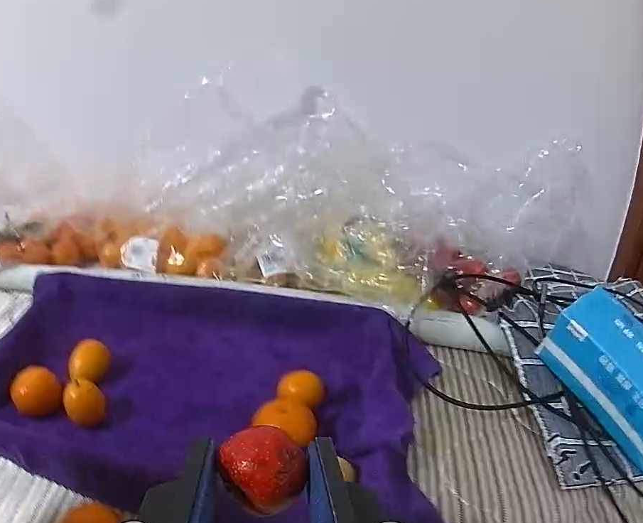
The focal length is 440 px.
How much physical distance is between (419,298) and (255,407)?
6.99 inches

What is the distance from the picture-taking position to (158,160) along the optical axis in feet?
1.566

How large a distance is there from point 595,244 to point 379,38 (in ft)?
1.317

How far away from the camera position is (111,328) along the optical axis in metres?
0.378

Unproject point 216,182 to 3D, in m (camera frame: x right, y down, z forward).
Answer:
(-0.117, -0.092, 0.484)

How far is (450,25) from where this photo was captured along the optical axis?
443mm

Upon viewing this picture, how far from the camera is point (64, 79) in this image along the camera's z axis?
18.77 inches

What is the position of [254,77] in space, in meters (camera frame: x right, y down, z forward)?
(-0.072, -0.220, 0.482)

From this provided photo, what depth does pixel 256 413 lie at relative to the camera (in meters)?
0.276

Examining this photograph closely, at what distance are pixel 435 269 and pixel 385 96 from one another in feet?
0.723

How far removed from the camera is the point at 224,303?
397 millimetres

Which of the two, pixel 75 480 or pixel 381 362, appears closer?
pixel 75 480

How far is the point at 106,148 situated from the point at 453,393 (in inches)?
19.57

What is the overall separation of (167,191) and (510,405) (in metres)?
0.419

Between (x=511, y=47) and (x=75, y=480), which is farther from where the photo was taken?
(x=511, y=47)

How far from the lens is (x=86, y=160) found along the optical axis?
1.688 feet

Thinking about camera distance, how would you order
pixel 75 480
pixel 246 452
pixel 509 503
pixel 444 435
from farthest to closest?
pixel 444 435 > pixel 509 503 > pixel 75 480 > pixel 246 452

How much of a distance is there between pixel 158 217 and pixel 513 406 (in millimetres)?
422

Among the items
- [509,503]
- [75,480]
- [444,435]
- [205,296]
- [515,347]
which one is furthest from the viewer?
[205,296]

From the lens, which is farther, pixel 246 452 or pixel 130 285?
pixel 130 285

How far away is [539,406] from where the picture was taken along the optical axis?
1.045 feet

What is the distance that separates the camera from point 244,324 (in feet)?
1.291

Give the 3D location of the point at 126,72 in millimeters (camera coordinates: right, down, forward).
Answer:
(-232, -249, 477)
